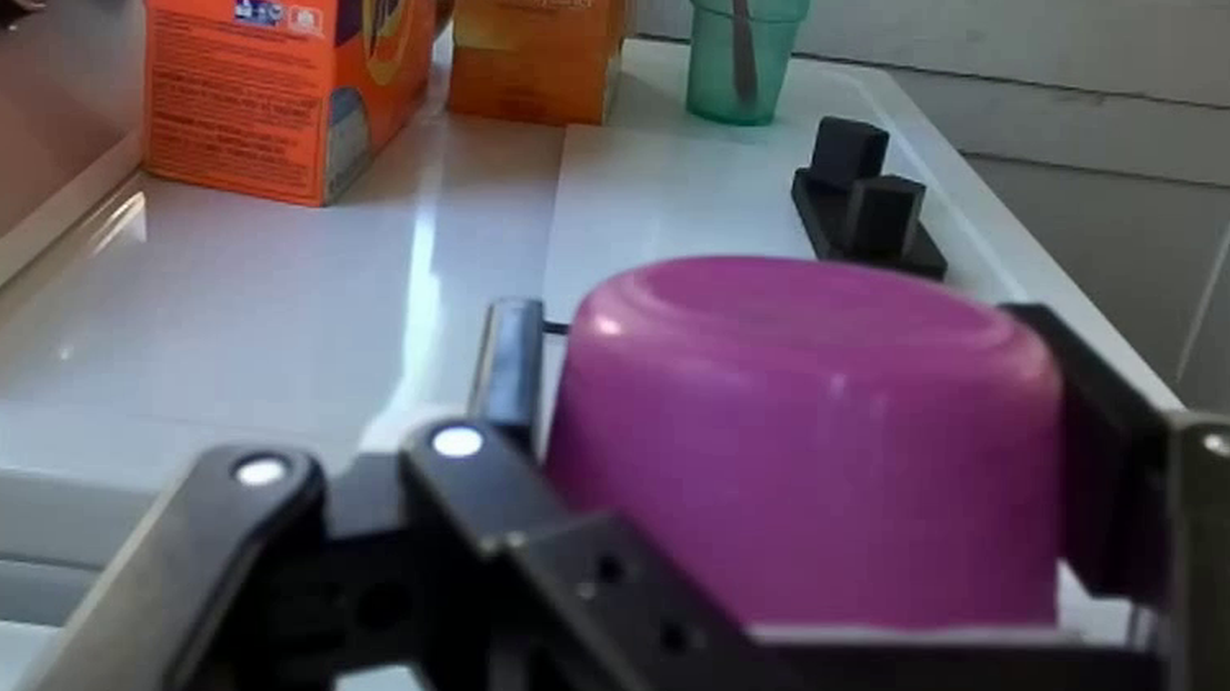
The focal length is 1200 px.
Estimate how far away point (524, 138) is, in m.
0.773
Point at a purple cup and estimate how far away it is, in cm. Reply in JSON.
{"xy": [809, 411], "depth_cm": 12.2}
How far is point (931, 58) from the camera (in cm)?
126.9
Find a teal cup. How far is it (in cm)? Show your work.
Location: (736, 54)
Endpoints: (694, 10), (799, 26)
Apparent size = sqrt((799 - 694)**2 + (26 - 10)**2) = 106 px
True size ~ 7.4 cm
Distance from the camera = focal length * true size / apparent size = 1200 * 7.4 / 106 = 83.8 cm
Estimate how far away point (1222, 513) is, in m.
0.104
